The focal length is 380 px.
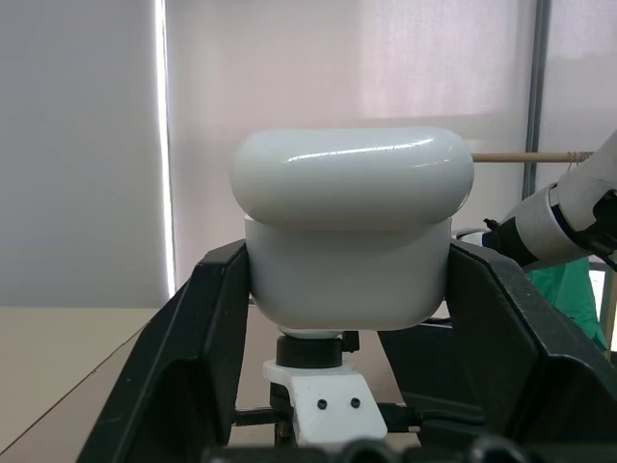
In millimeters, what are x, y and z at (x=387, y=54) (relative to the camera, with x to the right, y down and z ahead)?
(197, -458, 965)

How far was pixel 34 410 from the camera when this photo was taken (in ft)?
1.30

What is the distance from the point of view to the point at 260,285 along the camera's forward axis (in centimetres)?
9.6

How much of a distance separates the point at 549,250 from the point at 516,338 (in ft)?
0.93

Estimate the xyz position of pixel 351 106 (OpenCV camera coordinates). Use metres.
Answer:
(0.109, -0.331, 0.990)

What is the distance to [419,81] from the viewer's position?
0.97m

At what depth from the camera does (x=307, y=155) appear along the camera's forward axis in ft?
0.25

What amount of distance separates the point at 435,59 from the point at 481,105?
167mm

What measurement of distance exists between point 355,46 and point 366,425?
37.78 inches

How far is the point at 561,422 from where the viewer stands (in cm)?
6.2

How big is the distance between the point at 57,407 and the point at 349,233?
46.4 centimetres

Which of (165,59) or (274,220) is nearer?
(274,220)

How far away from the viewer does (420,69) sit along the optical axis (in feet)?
3.16

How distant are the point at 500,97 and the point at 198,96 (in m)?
0.79

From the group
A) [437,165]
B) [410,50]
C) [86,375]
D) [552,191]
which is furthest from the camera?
[410,50]

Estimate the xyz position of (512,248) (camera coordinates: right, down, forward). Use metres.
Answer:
(0.173, 0.013, 0.322)

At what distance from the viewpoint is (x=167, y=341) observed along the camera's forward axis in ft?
0.21

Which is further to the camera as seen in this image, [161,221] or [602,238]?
[161,221]

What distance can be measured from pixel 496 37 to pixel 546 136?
0.921ft

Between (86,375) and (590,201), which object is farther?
(86,375)

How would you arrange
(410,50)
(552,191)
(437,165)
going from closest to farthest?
(437,165) < (552,191) < (410,50)

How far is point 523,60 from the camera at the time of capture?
3.090ft

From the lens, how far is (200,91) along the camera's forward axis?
1012 mm
